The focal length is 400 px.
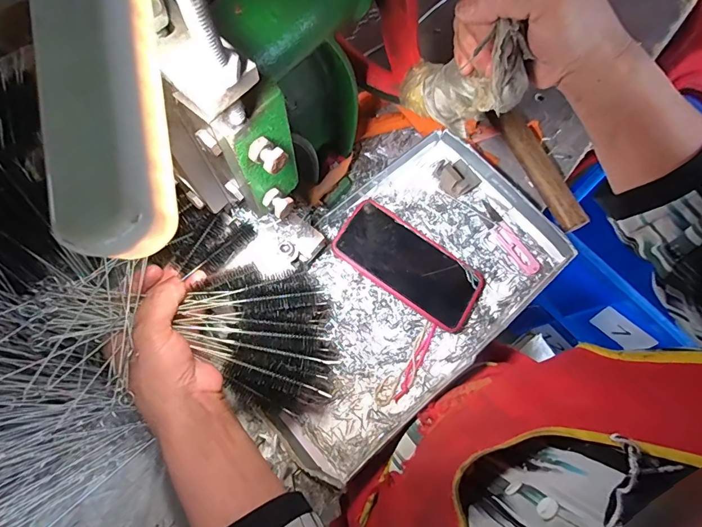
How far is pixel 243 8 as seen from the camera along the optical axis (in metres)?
0.231

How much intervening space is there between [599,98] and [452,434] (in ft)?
0.900

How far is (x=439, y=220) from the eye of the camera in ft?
1.539

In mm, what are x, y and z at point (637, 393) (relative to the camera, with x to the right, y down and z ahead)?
(171, 78, 242)

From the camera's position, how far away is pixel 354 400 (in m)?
0.411

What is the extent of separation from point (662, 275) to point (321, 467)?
345mm

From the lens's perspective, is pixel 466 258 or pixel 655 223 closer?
pixel 655 223

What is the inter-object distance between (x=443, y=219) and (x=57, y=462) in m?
0.453

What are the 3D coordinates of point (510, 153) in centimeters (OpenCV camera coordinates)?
(19.8, -13.7, 50.3)

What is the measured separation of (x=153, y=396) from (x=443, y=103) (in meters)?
0.310

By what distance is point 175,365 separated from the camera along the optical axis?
11.18 inches

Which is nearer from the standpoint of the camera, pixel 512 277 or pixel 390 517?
pixel 390 517

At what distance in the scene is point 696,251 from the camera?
0.310 metres

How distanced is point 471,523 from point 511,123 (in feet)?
1.396

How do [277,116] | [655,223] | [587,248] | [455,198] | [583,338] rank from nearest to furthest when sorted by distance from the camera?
[277,116] → [655,223] → [455,198] → [587,248] → [583,338]

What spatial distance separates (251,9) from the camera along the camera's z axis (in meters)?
0.232

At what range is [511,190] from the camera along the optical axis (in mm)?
464

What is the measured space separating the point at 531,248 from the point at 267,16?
37.4 centimetres

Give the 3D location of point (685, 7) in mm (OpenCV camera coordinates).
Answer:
(497, -380, 600)

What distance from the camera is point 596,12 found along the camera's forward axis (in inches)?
9.28

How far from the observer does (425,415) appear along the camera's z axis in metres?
0.391

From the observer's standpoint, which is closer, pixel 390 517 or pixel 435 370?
pixel 390 517

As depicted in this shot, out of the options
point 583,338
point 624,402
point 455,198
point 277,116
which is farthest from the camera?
point 583,338
